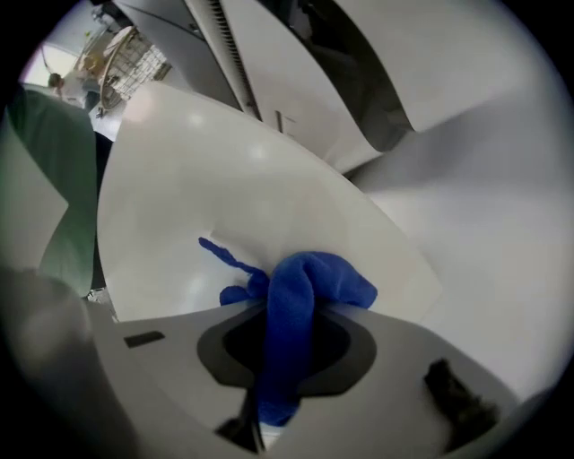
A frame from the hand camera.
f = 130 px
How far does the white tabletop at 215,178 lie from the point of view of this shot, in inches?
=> ~3.8 in.
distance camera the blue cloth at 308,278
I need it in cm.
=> ~9.6 cm.
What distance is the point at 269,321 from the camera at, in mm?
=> ~78 mm.
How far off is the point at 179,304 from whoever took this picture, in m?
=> ~0.133 m.
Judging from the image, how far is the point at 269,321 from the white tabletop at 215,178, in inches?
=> ~4.4 in.
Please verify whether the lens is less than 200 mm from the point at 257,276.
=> Yes.
